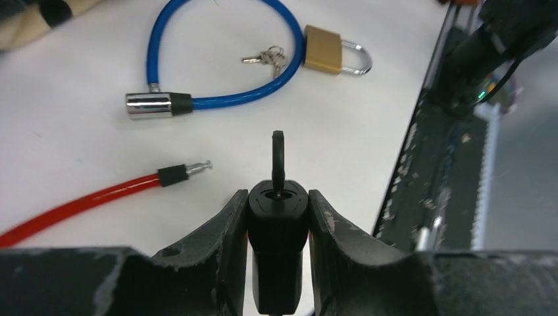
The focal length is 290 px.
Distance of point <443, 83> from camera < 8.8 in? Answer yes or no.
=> No
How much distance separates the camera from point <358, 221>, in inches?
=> Roughly 12.1 in
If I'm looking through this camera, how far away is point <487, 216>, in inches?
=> Roughly 13.9 in
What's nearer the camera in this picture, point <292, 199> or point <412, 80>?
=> Point <292, 199>
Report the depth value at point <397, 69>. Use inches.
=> Roughly 16.6 in
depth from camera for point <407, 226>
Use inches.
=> Roughly 12.6 in
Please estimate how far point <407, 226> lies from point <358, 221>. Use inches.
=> Roughly 2.4 in
